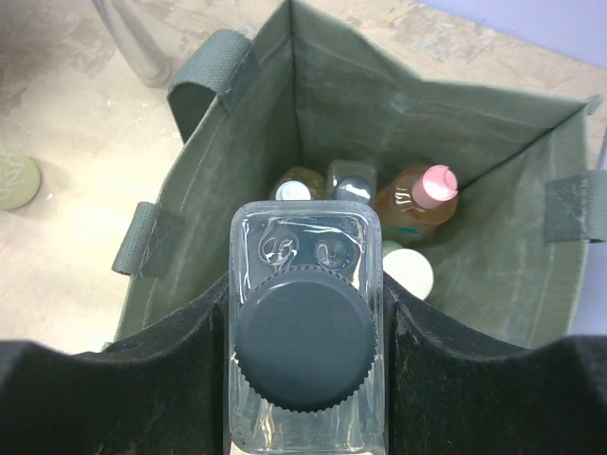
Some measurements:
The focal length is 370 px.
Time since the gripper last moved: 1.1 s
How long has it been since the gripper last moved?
1.1 seconds
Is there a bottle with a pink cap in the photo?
Yes, there is a bottle with a pink cap inside the fabric container.
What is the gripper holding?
It is holding a clear, square-shouldered bottle with a big, dark, ridged cap.
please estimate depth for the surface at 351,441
About 10.5 centimetres
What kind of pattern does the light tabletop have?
It has a mottled, speckled pattern in beige and grey tones.
